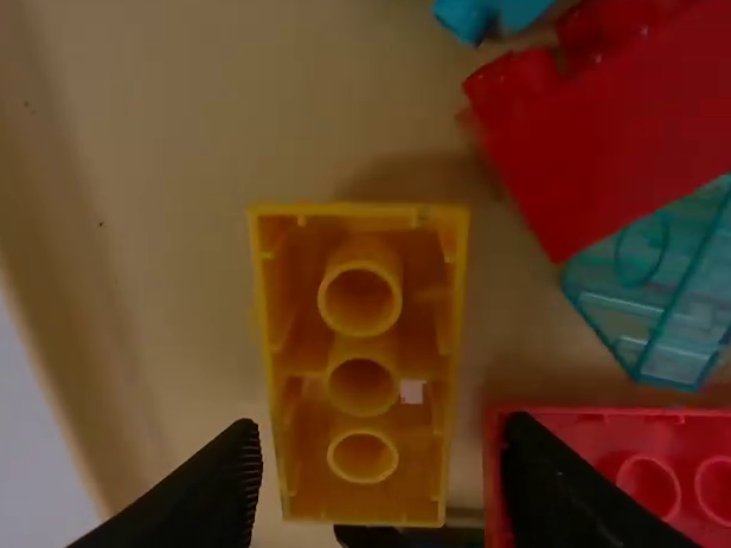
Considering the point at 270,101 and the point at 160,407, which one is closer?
the point at 270,101

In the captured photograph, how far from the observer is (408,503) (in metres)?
0.085

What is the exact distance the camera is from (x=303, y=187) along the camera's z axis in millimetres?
92

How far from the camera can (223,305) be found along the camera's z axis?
103 mm

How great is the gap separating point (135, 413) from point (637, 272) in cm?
11.6

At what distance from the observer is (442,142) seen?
8.7cm

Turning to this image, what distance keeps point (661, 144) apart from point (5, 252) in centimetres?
12.2

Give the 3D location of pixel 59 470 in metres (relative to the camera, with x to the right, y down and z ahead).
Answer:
(-0.082, 0.053, 0.125)

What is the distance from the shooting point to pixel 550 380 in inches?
4.16

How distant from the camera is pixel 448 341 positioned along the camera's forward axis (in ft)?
0.248

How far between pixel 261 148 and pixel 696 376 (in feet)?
0.283

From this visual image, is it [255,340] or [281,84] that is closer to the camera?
[281,84]

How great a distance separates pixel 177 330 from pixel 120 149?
1.60 inches

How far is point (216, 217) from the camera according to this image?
0.313 ft

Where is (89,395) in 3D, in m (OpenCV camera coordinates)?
(-0.066, 0.029, 0.112)

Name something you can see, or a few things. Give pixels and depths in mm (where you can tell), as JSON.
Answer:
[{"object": "loose brick", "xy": [363, 378]}, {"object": "clear teal block", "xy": [668, 270]}, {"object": "upturned red brick", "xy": [620, 483]}, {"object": "studded red brick", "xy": [620, 116], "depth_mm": 60}]

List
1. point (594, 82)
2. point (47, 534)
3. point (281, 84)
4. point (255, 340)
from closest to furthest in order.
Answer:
point (594, 82)
point (281, 84)
point (255, 340)
point (47, 534)

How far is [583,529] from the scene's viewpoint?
2.33 inches
